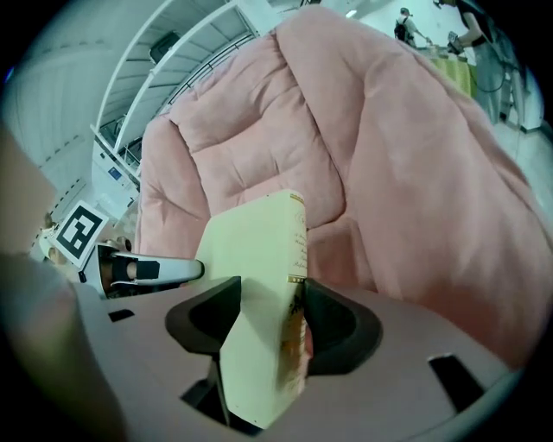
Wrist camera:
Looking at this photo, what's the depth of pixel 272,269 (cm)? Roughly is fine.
It's roughly 9cm from the lens.
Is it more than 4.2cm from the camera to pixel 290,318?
Yes.
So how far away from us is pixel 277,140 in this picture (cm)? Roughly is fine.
25cm.
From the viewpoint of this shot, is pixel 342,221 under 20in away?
Yes.
